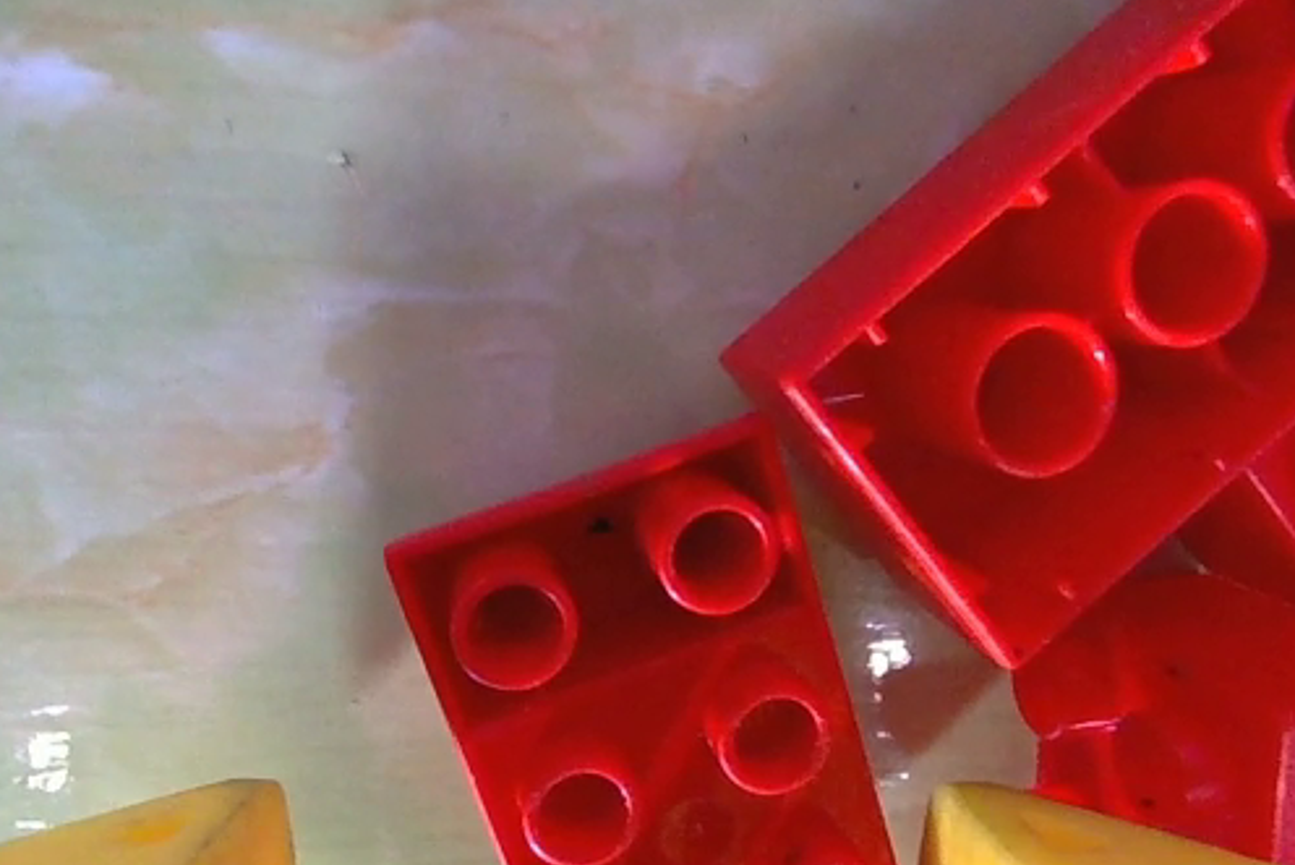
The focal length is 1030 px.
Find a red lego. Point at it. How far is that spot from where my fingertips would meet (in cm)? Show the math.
Where the fingertips would meet: pixel (604, 769), depth ≈ 9.5 cm
Red lego: pixel (625, 638), depth ≈ 8.8 cm
Forward = object depth - fingertip depth = 8.8 - 9.5 = -0.7 cm
Right of the fingertips ≈ 0.2 cm
Down from the fingertips ≈ -1.4 cm
Straight-line distance = √(forward² + right² + down²) = √((-0.7)² + 0.2² + (-1.4)²) = 1.6 cm
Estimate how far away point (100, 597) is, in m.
0.09
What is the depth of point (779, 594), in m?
0.09
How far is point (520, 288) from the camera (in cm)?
9.4
